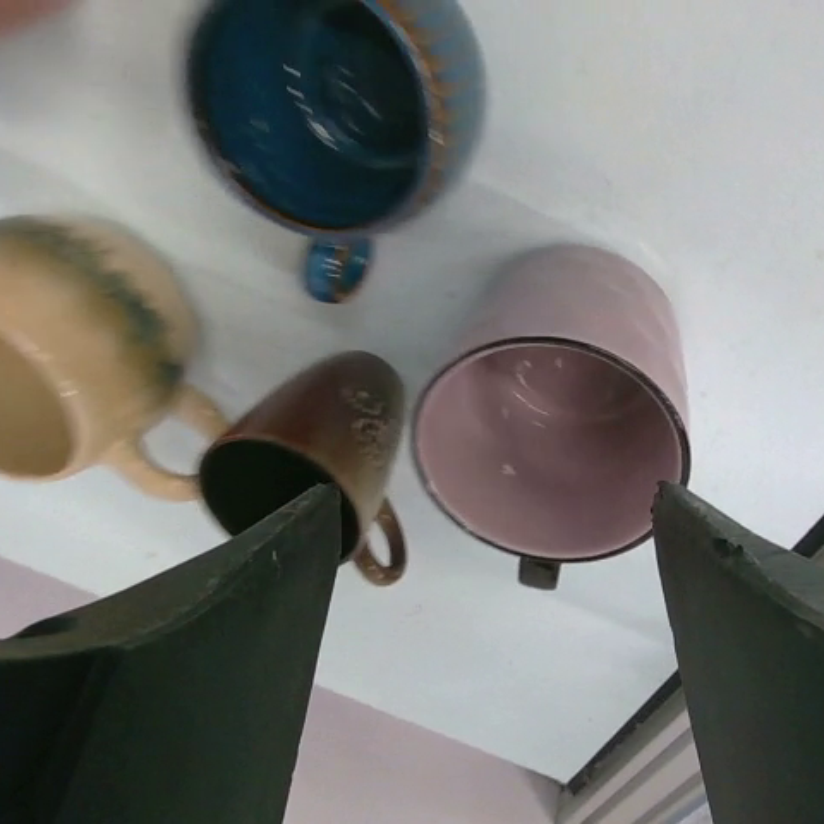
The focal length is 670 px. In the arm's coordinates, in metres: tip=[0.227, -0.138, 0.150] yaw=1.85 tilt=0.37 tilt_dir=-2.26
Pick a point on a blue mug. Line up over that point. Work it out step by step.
Blue mug: pixel (332, 103)
Going straight down, the gripper lands at: (577, 270)
Gap right in the picture ~ -0.091 m
Gap up in the picture ~ 0.059 m
Picture right, in the arm's axes = (cos(yaw), sin(yaw)) = (cos(1.85), sin(1.85)) = (-0.276, 0.961)
Picture up, in the arm's axes = (-sin(yaw), cos(yaw)) = (-0.961, -0.276)
Move = gap right * picture right + gap up * picture up = -0.091 * (-0.276, 0.961) + 0.059 * (-0.961, -0.276) = (-0.032, -0.104) m
Goal = tip + move = (0.227, -0.138) + (-0.032, -0.104) = (0.195, -0.242) m
Distance to move = sqrt((-0.032)**2 + (-0.104)**2) = 0.109 m
Lined up to begin with (within 0.02 m)? 0.109 >= 0.02, so no
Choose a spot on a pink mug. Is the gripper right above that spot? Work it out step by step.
Pink mug: pixel (551, 421)
Going straight down, the gripper lands at: (577, 270)
Gap right in the picture ~ -0.006 m
Gap up in the picture ~ -0.060 m
Picture right, in the arm's axes = (cos(yaw), sin(yaw)) = (cos(1.85), sin(1.85)) = (-0.276, 0.961)
Picture up, in the arm's axes = (-sin(yaw), cos(yaw)) = (-0.961, -0.276)
Move = gap right * picture right + gap up * picture up = -0.006 * (-0.276, 0.961) + (-0.060) * (-0.961, -0.276) = (0.059, 0.011) m
Goal = tip + move = (0.227, -0.138) + (0.059, 0.011) = (0.286, -0.127) m
Distance to move = sqrt(0.059**2 + 0.011**2) = 0.060 m
Lined up (within 0.02 m)? 0.060 >= 0.02, so no
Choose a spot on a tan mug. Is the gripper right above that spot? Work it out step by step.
Tan mug: pixel (45, 368)
Going straight down, the gripper lands at: (577, 270)
Gap right in the picture ~ -0.175 m
Gap up in the picture ~ -0.015 m
Picture right, in the arm's axes = (cos(yaw), sin(yaw)) = (cos(1.85), sin(1.85)) = (-0.276, 0.961)
Picture up, in the arm's axes = (-sin(yaw), cos(yaw)) = (-0.961, -0.276)
Move = gap right * picture right + gap up * picture up = -0.175 * (-0.276, 0.961) + (-0.015) * (-0.961, -0.276) = (0.063, -0.164) m
Goal = tip + move = (0.227, -0.138) + (0.063, -0.164) = (0.290, -0.302) m
Distance to move = sqrt(0.063**2 + (-0.164)**2) = 0.176 m
Lined up (within 0.02 m)? 0.176 >= 0.02, so no
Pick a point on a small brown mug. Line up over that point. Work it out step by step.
Small brown mug: pixel (302, 454)
Going straight down, the gripper lands at: (577, 270)
Gap right in the picture ~ -0.084 m
Gap up in the picture ~ -0.042 m
Picture right, in the arm's axes = (cos(yaw), sin(yaw)) = (cos(1.85), sin(1.85)) = (-0.276, 0.961)
Picture up, in the arm's axes = (-sin(yaw), cos(yaw)) = (-0.961, -0.276)
Move = gap right * picture right + gap up * picture up = -0.084 * (-0.276, 0.961) + (-0.042) * (-0.961, -0.276) = (0.064, -0.069) m
Goal = tip + move = (0.227, -0.138) + (0.064, -0.069) = (0.291, -0.207) m
Distance to move = sqrt(0.064**2 + (-0.069)**2) = 0.094 m
Lined up to begin with (within 0.02 m)? 0.094 >= 0.02, so no
